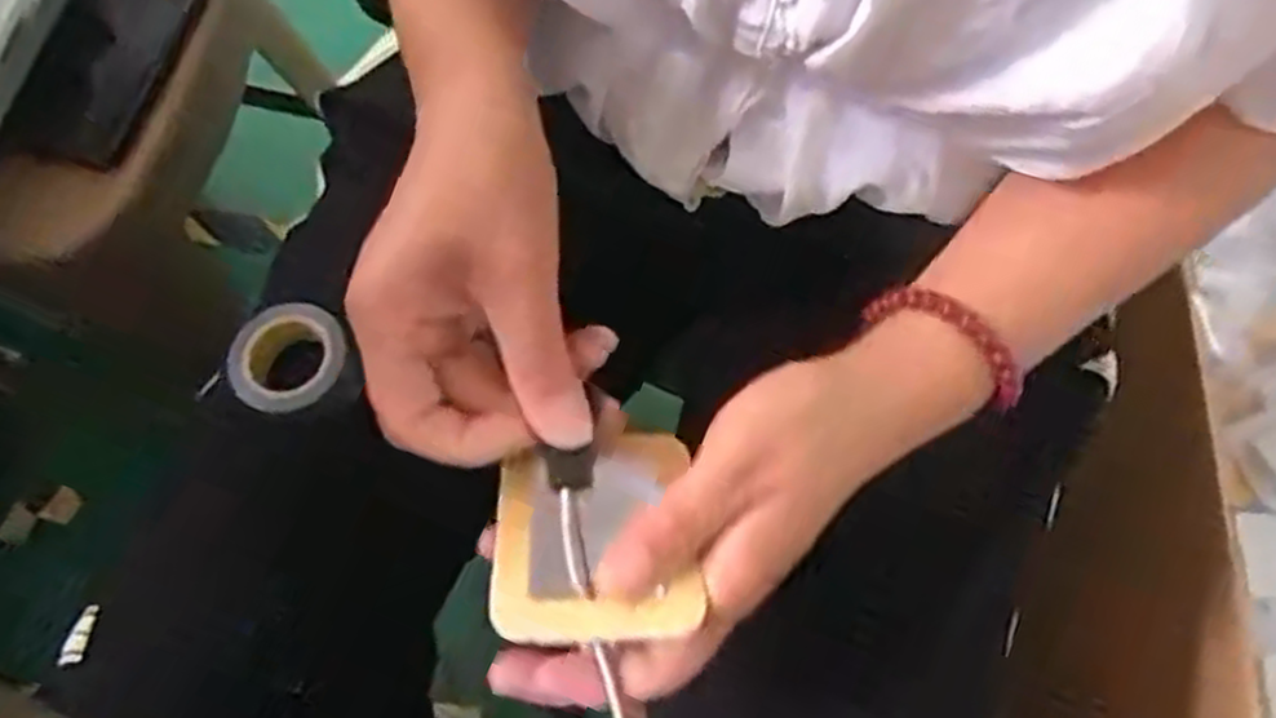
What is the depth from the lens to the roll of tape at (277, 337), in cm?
39.6
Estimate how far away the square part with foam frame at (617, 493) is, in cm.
30.0
